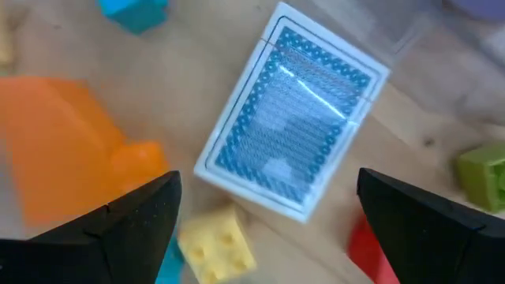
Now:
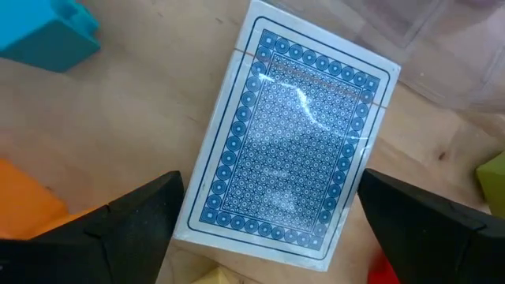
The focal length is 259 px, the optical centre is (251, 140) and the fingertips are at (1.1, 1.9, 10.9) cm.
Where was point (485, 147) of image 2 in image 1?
[467, 140]
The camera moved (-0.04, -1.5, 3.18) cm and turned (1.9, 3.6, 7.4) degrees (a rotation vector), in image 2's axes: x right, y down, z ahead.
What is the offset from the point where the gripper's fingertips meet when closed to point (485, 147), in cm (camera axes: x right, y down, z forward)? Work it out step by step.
In image 1: (467, 140)
Lens distortion: small
Corrected for the turn = (467, 140) rotated by (-1.9, -3.6, -7.4) degrees = (439, 123)
Shift in x = 439 - 485 = -46 px
Pixels from centre = 439 - 251 = 188 px
Depth = (focal length * move right - pixels from centre * move ahead) / shift = (259 * (-0.04) - 188 * 3.18) / (-46) = (-10.36 - 597.84) / (-46) = -608.2 / (-46) = 13.2 cm
Right of the camera: about 12.1 cm
Down from the camera: about 0.4 cm
Offset = (right, down, depth) - fingertips = (12.1, 0.4, 13.2) - (1.1, 1.9, 10.9) = (11.0, -1.5, 2.3) cm
Between the fingers? no
